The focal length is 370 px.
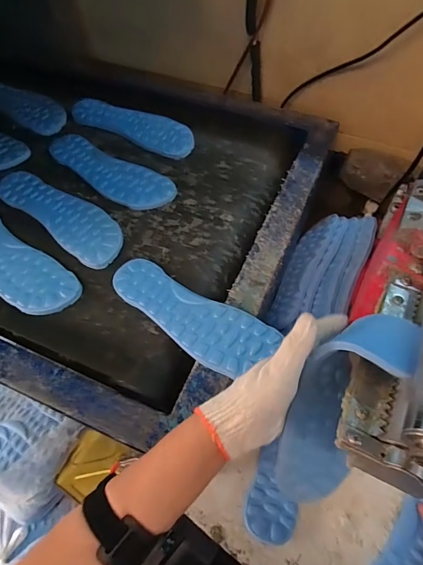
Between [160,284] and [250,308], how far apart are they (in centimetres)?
12.0

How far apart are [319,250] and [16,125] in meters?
0.581

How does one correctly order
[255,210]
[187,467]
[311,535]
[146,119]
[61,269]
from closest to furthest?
[187,467]
[311,535]
[61,269]
[255,210]
[146,119]

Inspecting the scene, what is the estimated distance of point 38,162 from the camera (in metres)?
0.631

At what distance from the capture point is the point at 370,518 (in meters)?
0.422

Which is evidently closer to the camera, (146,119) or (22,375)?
(22,375)

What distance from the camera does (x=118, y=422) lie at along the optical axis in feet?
1.272

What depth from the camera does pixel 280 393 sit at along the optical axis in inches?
11.75

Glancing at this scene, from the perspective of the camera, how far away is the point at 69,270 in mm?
500

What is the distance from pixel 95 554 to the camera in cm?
27.3

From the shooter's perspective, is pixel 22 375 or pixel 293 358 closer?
pixel 293 358

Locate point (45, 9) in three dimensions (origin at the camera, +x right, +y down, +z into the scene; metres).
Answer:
(-0.297, -0.489, 0.693)

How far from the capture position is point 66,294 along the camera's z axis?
47.8cm

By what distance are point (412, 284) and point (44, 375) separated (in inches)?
16.02

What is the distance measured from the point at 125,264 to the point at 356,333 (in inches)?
12.14

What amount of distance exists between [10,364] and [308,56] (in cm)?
62.4

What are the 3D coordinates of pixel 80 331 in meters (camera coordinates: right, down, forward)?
(-0.159, 0.061, 0.453)

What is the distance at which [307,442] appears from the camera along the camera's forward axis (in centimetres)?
33.9

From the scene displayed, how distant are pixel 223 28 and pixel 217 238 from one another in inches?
14.08

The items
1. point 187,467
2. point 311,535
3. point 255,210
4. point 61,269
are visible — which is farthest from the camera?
point 255,210

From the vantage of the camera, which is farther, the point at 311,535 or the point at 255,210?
the point at 255,210

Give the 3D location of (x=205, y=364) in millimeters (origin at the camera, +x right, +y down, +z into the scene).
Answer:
(-7, 94, 414)

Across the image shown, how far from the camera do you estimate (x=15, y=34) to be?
689 millimetres
